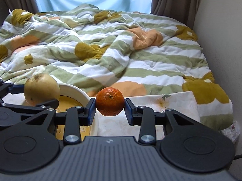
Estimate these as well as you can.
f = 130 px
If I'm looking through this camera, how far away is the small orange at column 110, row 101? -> I'd say 4.9 inches.
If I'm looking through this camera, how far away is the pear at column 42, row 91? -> I'd say 7.2 inches.
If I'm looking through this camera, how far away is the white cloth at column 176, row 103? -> I'd say 10.2 inches.
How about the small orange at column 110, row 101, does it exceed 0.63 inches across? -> Yes.
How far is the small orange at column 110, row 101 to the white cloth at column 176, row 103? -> roughly 8.2 inches
